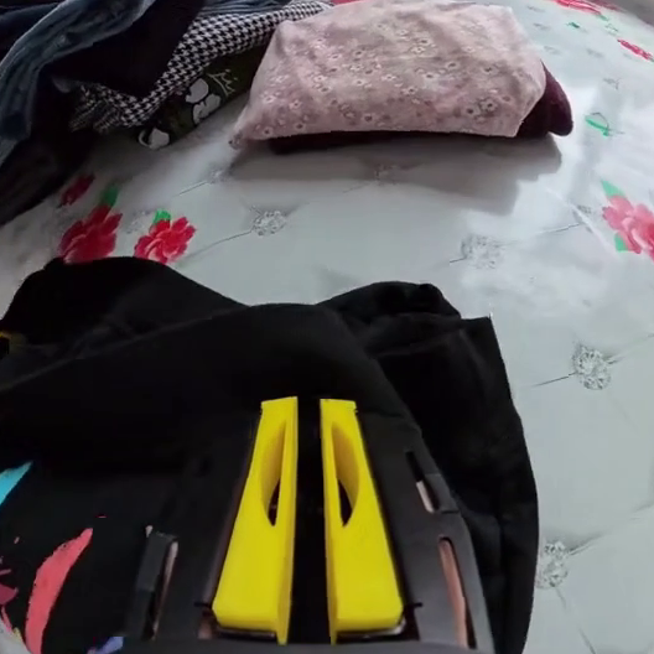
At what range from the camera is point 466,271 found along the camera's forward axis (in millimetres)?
271

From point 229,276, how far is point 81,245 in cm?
28.6

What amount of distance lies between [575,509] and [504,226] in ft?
0.752

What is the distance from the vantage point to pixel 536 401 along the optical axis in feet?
0.705

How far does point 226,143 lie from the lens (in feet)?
1.403

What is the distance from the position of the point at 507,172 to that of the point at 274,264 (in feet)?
0.802

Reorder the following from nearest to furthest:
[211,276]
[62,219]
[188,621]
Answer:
[188,621]
[211,276]
[62,219]

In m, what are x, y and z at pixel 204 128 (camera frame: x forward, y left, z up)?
(0.463, 0.168, 0.302)

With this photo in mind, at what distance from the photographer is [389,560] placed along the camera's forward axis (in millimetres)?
60

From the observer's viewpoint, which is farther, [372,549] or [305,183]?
[305,183]

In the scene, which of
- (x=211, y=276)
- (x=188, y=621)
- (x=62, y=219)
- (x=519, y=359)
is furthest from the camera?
(x=62, y=219)

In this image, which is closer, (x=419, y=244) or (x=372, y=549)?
(x=372, y=549)

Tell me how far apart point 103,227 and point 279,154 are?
10.26 inches

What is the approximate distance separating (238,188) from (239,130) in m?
0.068

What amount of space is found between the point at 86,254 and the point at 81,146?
0.305 metres

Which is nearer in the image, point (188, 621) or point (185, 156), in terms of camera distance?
point (188, 621)

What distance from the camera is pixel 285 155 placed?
38.3 cm

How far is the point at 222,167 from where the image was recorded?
15.89 inches

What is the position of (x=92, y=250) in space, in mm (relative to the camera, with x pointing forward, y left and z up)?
(407, 311, 119)

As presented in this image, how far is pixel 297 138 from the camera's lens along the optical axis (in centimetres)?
36.9

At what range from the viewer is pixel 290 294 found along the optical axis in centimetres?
29.6

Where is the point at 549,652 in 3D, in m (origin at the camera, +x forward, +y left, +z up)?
(0.132, -0.157, -0.196)

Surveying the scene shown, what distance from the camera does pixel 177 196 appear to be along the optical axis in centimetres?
40.3
